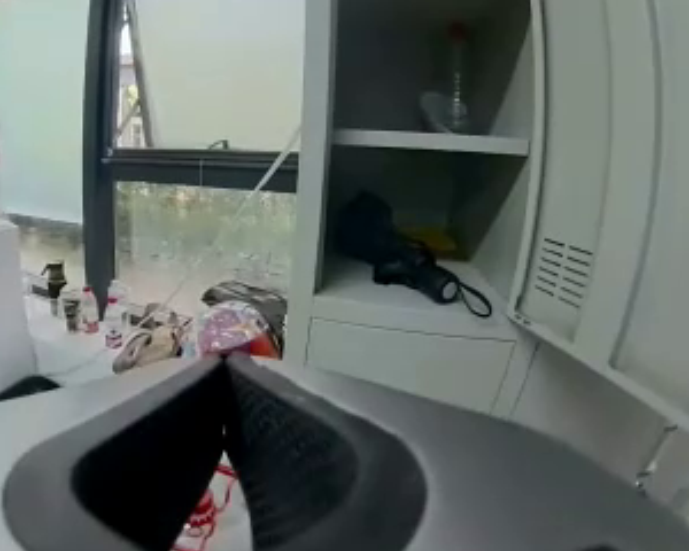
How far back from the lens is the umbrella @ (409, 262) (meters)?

0.502m, roughly.

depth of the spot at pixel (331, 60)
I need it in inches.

About 14.1in from the camera.

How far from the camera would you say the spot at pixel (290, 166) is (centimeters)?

Around 101.4cm.

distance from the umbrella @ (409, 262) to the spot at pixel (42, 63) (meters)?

roughly 1.751m

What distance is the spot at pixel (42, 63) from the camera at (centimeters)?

The depth is 96.4cm.

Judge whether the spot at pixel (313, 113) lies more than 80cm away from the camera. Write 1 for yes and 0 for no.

0

